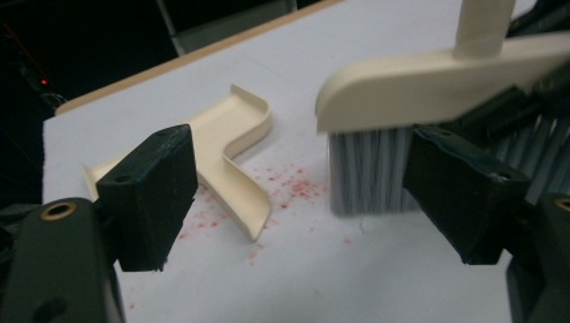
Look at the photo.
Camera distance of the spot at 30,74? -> 142.4 cm or so.
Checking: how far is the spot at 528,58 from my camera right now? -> Somewhere near 13.6 cm.
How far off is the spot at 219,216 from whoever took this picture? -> It's roughly 21.9 cm from the lens.
